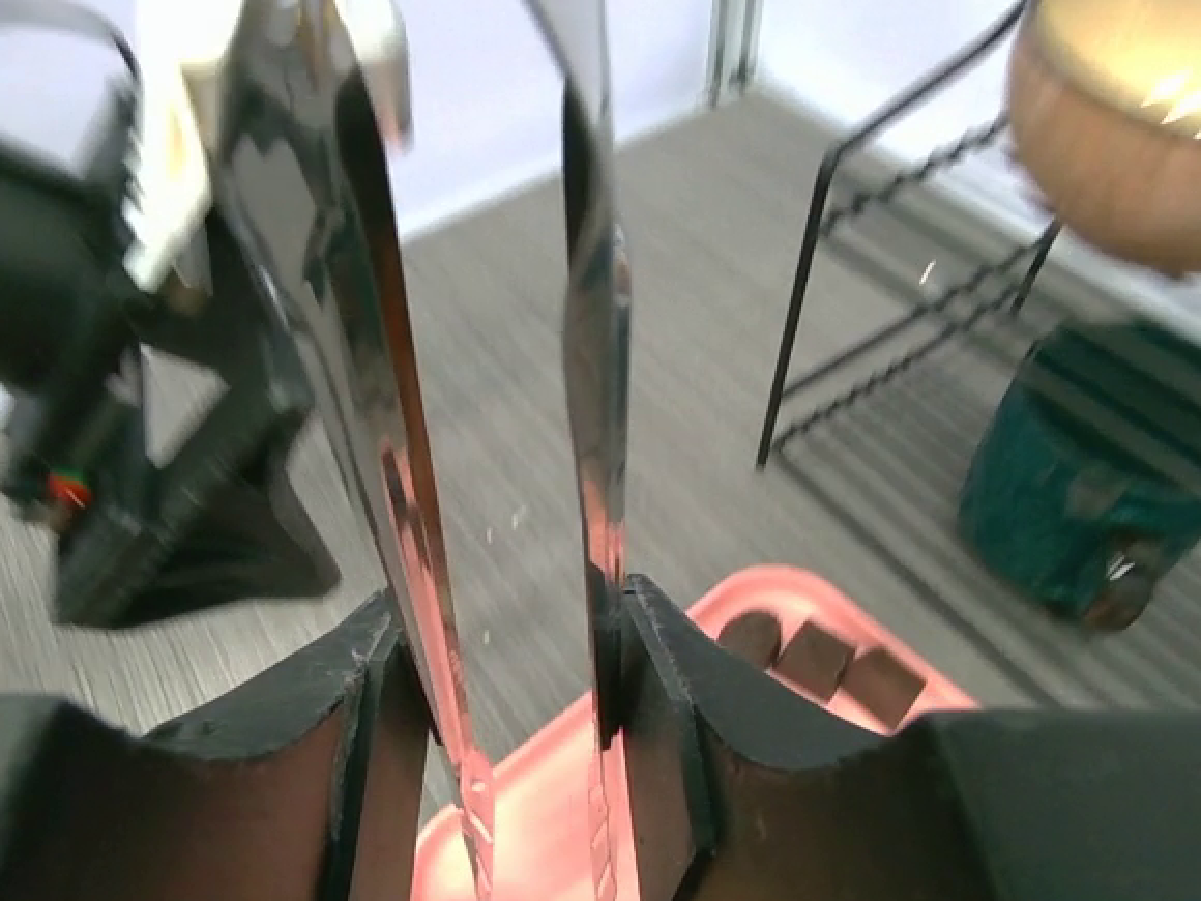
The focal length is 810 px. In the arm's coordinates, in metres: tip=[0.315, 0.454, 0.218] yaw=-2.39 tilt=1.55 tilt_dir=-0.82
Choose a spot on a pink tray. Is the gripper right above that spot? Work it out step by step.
Pink tray: at (541, 870)
Where the gripper would land: (576, 874)
Offset right in the image ≈ -0.013 m
Offset up in the image ≈ 0.001 m
Image right, in the arm's axes = (cos(yaw), sin(yaw)) = (cos(-2.39), sin(-2.39)) = (-0.731, -0.683)
Image up, in the arm's axes = (-sin(yaw), cos(yaw)) = (0.683, -0.731)
Move = offset right * image right + offset up * image up = -0.013 * (-0.731, -0.683) + 0.001 * (0.683, -0.731) = (0.010, 0.008) m
Goal = tip + move = (0.315, 0.454) + (0.010, 0.008) = (0.325, 0.462) m
Distance to move = sqrt(0.010^2 + 0.008^2) = 0.013 m
Lined up (within 0.02 m)? 0.013 < 0.02, so yes
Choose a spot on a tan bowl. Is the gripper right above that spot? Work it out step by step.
Tan bowl: at (1106, 146)
Where the gripper would land: (576, 874)
Offset right in the image ≈ 0.162 m
Offset up in the image ≈ 0.136 m
Image right, in the arm's axes = (cos(yaw), sin(yaw)) = (cos(-2.39), sin(-2.39)) = (-0.731, -0.683)
Image up, in the arm's axes = (-sin(yaw), cos(yaw)) = (0.683, -0.731)
Move = offset right * image right + offset up * image up = 0.162 * (-0.731, -0.683) + 0.136 * (0.683, -0.731) = (-0.026, -0.210) m
Goal = tip + move = (0.315, 0.454) + (-0.026, -0.210) = (0.289, 0.244) m
Distance to move = sqrt((-0.026)^2 + (-0.210)^2) = 0.212 m
Lined up (within 0.02 m)? 0.212 >= 0.02, so no
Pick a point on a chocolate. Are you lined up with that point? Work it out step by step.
Chocolate: at (816, 657)
Where the gripper would land: (576, 874)
Offset right in the image ≈ 0.102 m
Offset up in the image ≈ 0.077 m
Image right, in the arm's axes = (cos(yaw), sin(yaw)) = (cos(-2.39), sin(-2.39)) = (-0.731, -0.683)
Image up, in the arm's axes = (-sin(yaw), cos(yaw)) = (0.683, -0.731)
Move = offset right * image right + offset up * image up = 0.102 * (-0.731, -0.683) + 0.077 * (0.683, -0.731) = (-0.022, -0.126) m
Goal = tip + move = (0.315, 0.454) + (-0.022, -0.126) = (0.293, 0.328) m
Distance to move = sqrt((-0.022)^2 + (-0.126)^2) = 0.128 m
Lined up (within 0.02 m)? 0.128 >= 0.02, so no
